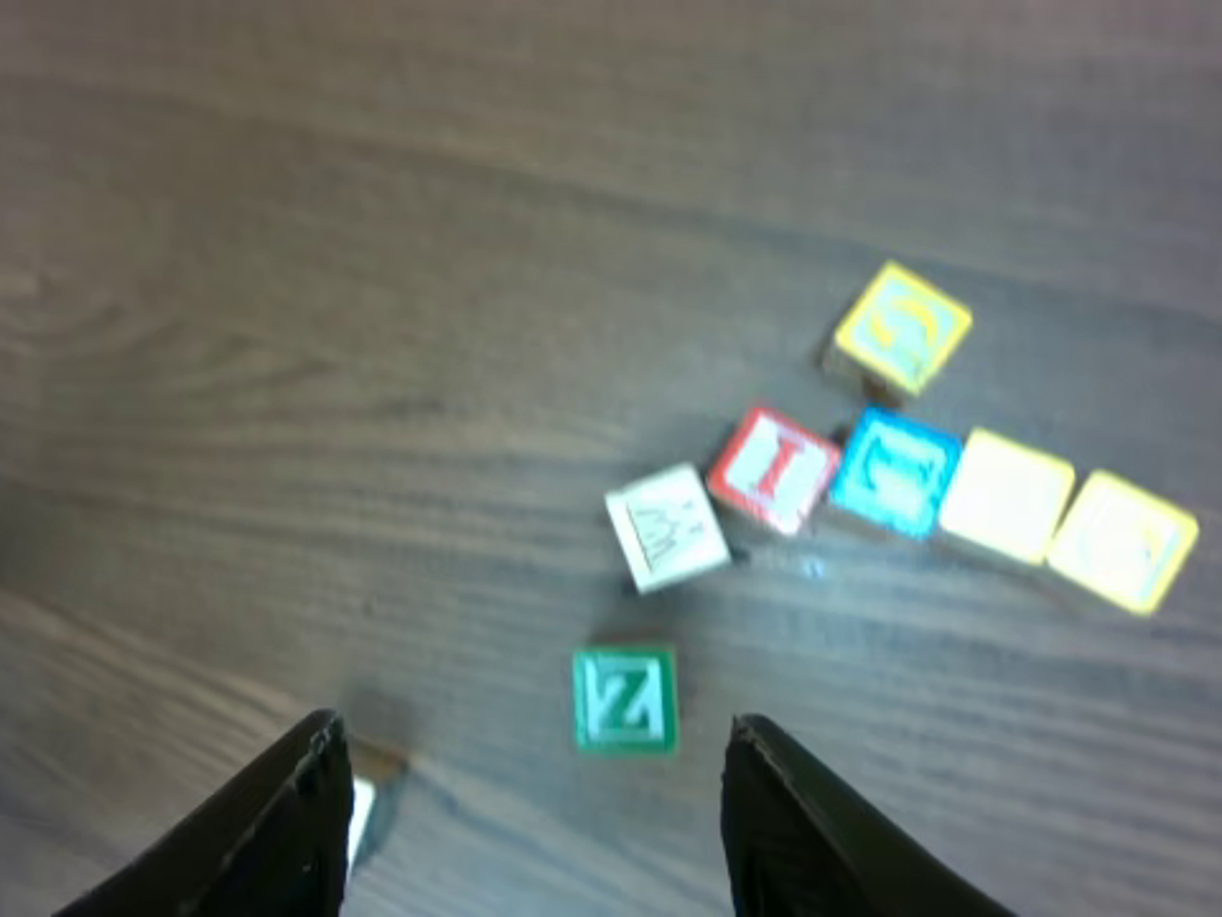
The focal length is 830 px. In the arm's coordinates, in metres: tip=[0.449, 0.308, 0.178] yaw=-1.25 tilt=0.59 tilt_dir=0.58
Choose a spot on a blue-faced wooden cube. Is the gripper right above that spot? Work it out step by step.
Blue-faced wooden cube: at (899, 462)
Where the gripper would land: (622, 644)
Error right in the picture ≈ 0.081 m
Error up in the picture ≈ 0.052 m
Picture right, in the arm's axes = (cos(yaw), sin(yaw)) = (cos(-1.25), sin(-1.25)) = (0.315, -0.949)
Picture up, in the arm's axes = (-sin(yaw), cos(yaw)) = (0.949, 0.315)
Move = error right × picture right + error up × picture up = 0.081 × (0.315, -0.949) + 0.052 × (0.949, 0.315) = (0.075, -0.060) m
New position = tip + move = (0.449, 0.308) + (0.075, -0.060) = (0.524, 0.248) m
Length of the move = √(0.075² + (-0.060)²) = 0.096 m
Lined up (within 0.02 m)? 0.096 ≥ 0.02, so no
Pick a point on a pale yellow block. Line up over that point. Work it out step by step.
Pale yellow block: at (1126, 538)
Where the gripper would land: (622, 644)
Error right in the picture ≈ 0.138 m
Error up in the picture ≈ 0.030 m
Picture right, in the arm's axes = (cos(yaw), sin(yaw)) = (cos(-1.25), sin(-1.25)) = (0.315, -0.949)
Picture up, in the arm's axes = (-sin(yaw), cos(yaw)) = (0.949, 0.315)
Move = error right × picture right + error up × picture up = 0.138 × (0.315, -0.949) + 0.030 × (0.949, 0.315) = (0.072, -0.122) m
New position = tip + move = (0.449, 0.308) + (0.072, -0.122) = (0.521, 0.186) m
Length of the move = √(0.072² + (-0.122)²) = 0.142 m
Already lined up (within 0.02 m)? 0.142 ≥ 0.02, so no
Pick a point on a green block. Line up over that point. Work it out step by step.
Green block: at (622, 673)
Where the gripper would land: (622, 644)
Error right in the picture ≈ 0.000 m
Error up in the picture ≈ -0.009 m
Picture right, in the arm's axes = (cos(yaw), sin(yaw)) = (cos(-1.25), sin(-1.25)) = (0.315, -0.949)
Picture up, in the arm's axes = (-sin(yaw), cos(yaw)) = (0.949, 0.315)
Move = error right × picture right + error up × picture up = 0.000 × (0.315, -0.949) + (-0.009) × (0.949, 0.315) = (-0.009, -0.003) m
New position = tip + move = (0.449, 0.308) + (-0.009, -0.003) = (0.440, 0.305) m
Length of the move = √((-0.009)² + (-0.003)²) = 0.009 m
Already lined up (within 0.02 m)? 0.009 < 0.02, so yes
